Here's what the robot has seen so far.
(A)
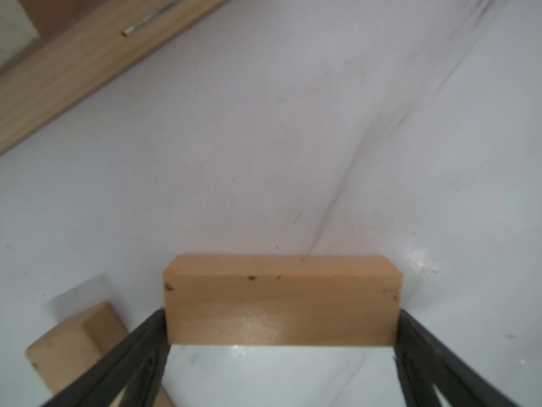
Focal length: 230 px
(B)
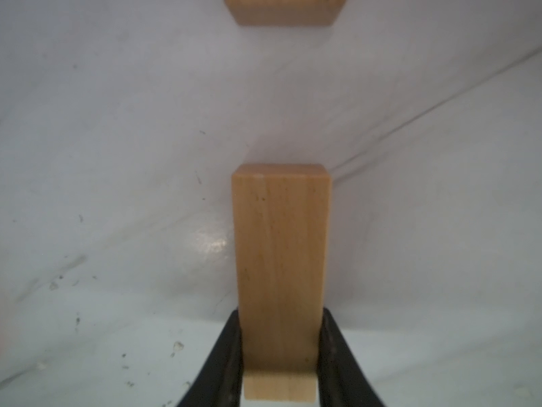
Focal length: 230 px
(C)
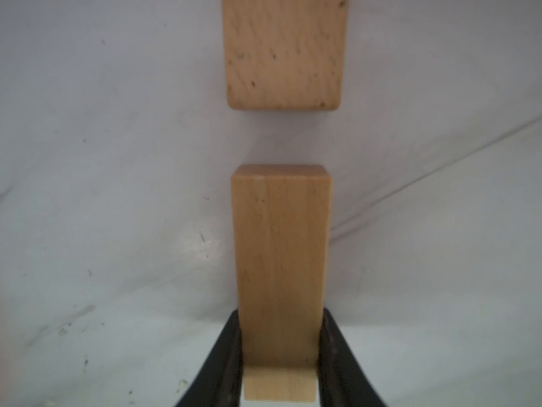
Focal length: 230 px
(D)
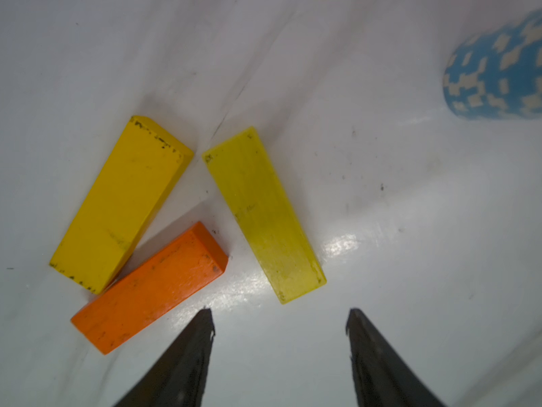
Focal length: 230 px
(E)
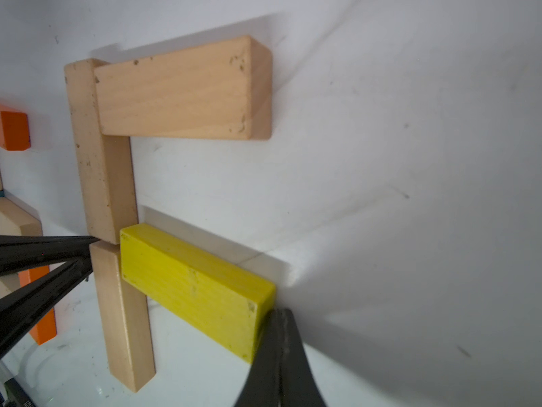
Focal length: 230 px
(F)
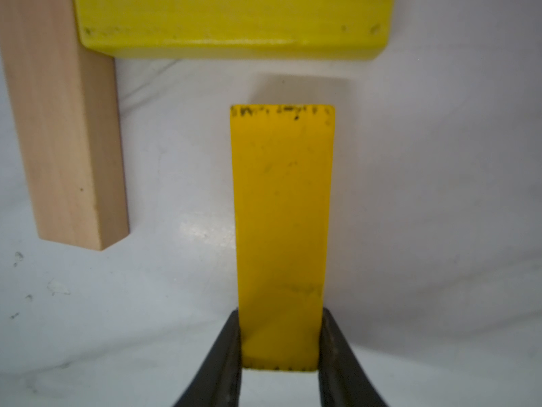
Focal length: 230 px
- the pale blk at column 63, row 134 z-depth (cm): 7.9
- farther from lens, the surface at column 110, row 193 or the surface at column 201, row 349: surface at column 201, row 349
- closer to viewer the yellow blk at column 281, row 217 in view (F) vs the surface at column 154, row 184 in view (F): yellow blk at column 281, row 217 in view (F)
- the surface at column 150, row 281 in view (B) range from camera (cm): 9.7
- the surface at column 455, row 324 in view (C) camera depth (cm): 9.4
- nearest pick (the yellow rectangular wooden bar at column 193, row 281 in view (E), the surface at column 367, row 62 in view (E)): surface at column 367, row 62 in view (E)
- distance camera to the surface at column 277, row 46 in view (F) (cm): 6.1
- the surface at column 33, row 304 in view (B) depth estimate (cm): 10.5
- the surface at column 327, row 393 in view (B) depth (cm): 7.8
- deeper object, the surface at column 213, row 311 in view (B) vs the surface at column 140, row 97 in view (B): surface at column 213, row 311 in view (B)
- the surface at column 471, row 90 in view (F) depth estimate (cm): 6.5
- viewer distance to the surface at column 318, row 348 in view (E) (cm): 9.4
